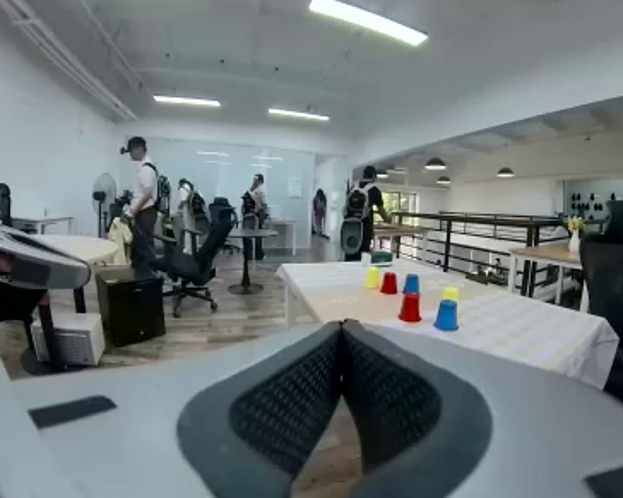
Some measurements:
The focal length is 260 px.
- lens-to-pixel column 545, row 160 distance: 3.45 metres
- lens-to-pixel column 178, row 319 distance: 2.28 metres
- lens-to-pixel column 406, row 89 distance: 3.74 metres
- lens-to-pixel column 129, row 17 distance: 2.47 metres
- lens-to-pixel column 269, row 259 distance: 4.90 metres
